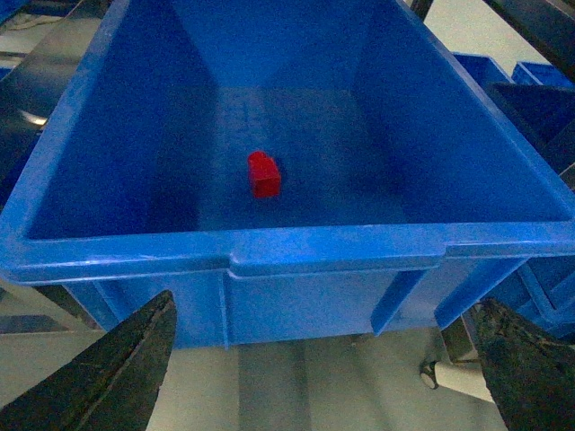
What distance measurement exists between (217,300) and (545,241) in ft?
0.682

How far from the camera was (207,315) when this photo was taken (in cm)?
25.3

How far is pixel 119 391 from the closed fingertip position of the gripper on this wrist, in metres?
0.054

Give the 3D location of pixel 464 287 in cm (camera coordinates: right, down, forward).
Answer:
(13.9, 5.0, 28.5)

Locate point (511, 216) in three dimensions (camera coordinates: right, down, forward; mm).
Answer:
(172, -6, 278)

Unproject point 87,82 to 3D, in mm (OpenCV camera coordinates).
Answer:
(-156, -110, 275)

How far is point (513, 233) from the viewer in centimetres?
21.7

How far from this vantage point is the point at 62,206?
217mm

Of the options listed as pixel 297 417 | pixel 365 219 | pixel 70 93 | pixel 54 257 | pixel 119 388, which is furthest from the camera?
pixel 297 417

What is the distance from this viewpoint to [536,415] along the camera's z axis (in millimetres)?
77

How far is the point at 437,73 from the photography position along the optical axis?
371mm

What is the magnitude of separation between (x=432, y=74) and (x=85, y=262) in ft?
1.214

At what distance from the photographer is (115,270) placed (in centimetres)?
17.8

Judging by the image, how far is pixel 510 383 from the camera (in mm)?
84

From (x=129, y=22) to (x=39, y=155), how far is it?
23.0cm

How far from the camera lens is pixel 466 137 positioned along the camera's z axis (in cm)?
32.8

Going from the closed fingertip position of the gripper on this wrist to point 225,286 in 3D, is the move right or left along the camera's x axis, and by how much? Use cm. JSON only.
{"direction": "left", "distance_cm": 5.0}

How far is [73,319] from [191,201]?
0.397m

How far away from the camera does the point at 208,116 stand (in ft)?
1.784

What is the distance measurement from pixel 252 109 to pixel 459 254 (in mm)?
440

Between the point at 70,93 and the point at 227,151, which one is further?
the point at 227,151

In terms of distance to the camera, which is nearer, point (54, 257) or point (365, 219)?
point (54, 257)

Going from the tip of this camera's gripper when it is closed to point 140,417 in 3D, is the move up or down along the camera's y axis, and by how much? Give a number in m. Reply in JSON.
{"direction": "down", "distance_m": 0.021}

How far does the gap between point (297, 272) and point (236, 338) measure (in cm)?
13.5

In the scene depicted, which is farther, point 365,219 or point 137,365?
point 365,219

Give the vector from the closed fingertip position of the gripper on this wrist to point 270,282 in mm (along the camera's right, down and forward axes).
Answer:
(-22, 13, 125)

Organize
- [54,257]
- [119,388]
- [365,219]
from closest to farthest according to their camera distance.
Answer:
1. [119,388]
2. [54,257]
3. [365,219]
